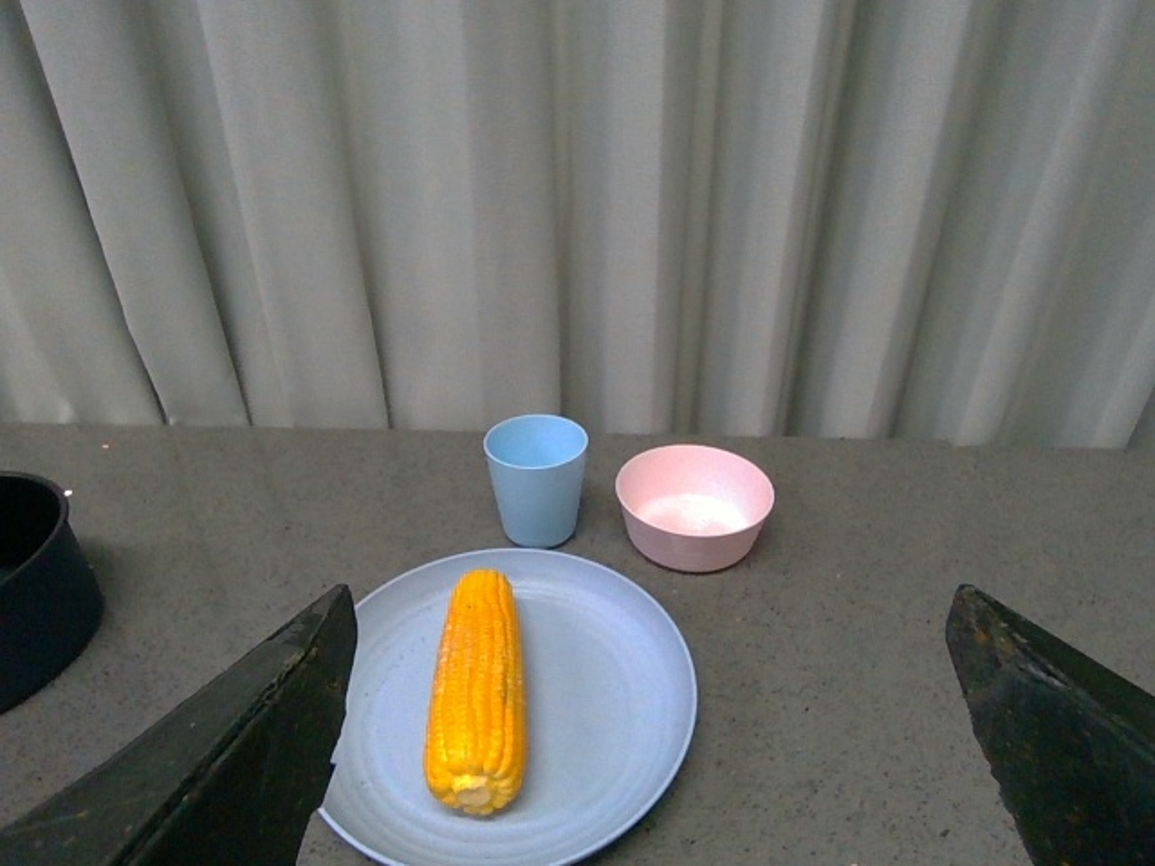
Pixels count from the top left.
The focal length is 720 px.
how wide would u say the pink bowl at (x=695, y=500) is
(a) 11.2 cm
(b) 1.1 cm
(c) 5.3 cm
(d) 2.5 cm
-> a
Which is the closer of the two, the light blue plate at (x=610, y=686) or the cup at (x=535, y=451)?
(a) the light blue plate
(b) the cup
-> a
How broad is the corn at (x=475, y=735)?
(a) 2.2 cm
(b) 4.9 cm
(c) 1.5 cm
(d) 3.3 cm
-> b
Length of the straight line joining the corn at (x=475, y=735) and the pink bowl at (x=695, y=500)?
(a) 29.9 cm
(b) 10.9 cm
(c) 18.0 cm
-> a
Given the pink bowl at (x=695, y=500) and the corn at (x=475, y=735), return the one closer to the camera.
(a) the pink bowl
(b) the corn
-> b
